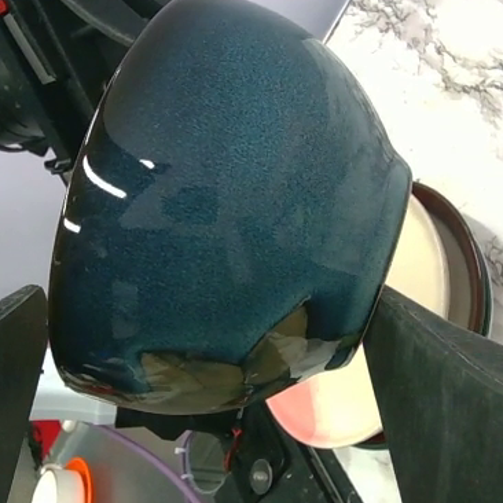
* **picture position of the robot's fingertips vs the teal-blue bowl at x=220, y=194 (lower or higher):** lower
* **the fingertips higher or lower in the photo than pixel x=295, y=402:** higher
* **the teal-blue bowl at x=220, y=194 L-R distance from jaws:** right by 0.2 in
